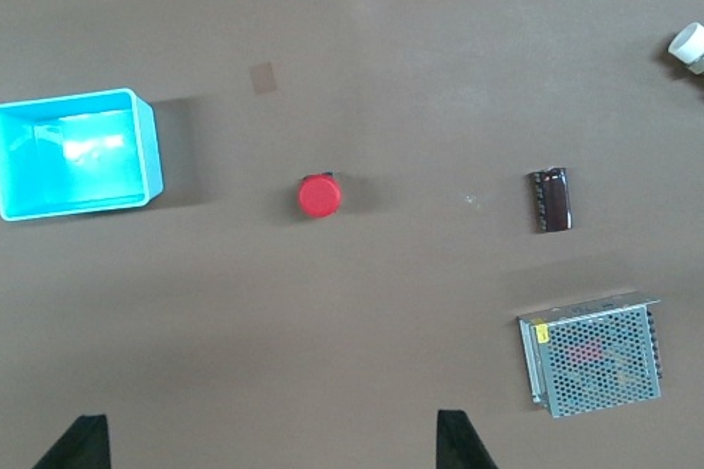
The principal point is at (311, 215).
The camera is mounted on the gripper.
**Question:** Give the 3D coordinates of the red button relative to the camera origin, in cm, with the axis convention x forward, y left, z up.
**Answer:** (50.5, -1.0, 1.9)

